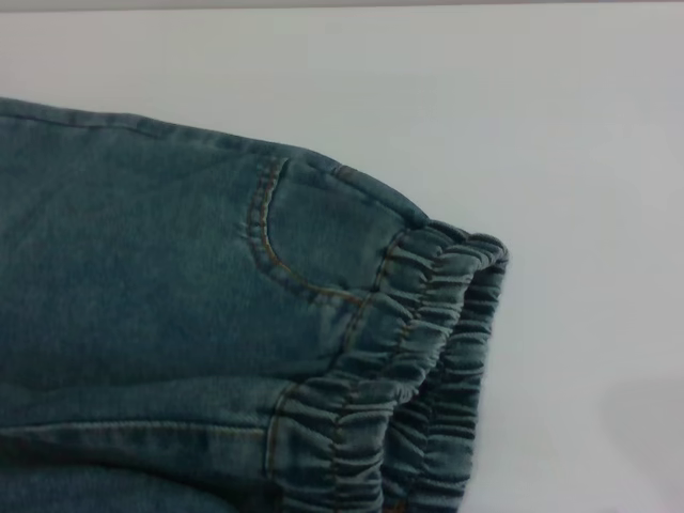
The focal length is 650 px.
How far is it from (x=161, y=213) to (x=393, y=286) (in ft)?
0.451

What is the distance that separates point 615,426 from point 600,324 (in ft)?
0.153

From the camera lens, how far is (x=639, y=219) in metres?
0.319

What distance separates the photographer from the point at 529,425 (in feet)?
0.895

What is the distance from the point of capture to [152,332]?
312 mm

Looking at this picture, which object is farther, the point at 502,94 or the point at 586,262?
the point at 502,94

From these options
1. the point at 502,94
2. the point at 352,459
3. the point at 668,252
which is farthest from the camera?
the point at 502,94

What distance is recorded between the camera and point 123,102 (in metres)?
0.412

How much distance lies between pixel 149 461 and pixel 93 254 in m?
0.125

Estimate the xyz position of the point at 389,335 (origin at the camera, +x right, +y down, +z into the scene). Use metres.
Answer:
(0.018, 0.033, 0.281)

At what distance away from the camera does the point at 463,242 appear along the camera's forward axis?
0.990ft

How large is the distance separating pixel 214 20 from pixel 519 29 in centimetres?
20.2

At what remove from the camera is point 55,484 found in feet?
0.901

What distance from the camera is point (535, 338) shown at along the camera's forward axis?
0.960 ft

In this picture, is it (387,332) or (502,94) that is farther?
(502,94)

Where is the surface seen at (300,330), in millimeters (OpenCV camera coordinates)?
(-22, 33, 298)

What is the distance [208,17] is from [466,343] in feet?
0.975

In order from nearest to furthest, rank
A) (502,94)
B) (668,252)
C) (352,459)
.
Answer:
(352,459)
(668,252)
(502,94)

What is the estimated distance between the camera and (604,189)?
0.331 meters

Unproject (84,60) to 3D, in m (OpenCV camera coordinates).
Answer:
(-0.177, -0.133, 0.439)

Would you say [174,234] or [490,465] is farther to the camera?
[174,234]

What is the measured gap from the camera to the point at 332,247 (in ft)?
1.042

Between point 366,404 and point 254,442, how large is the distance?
4.6 centimetres
